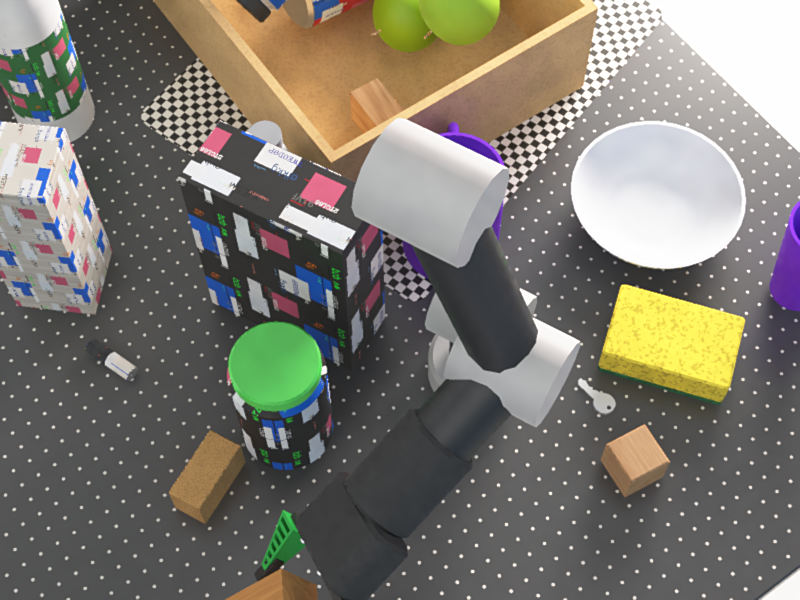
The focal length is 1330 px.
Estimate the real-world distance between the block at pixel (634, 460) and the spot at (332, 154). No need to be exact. roughly 0.37 meters
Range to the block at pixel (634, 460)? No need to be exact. roughly 1.11 meters
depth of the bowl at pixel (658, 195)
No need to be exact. roughly 1.28 meters
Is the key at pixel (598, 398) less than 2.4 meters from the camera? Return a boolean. true
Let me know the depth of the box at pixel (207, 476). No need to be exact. roughly 1.11 meters
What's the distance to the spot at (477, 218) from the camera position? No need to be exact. roughly 0.76 meters
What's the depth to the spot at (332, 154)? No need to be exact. roughly 1.16 meters
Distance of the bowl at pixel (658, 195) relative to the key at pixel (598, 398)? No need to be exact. roughly 0.22 meters
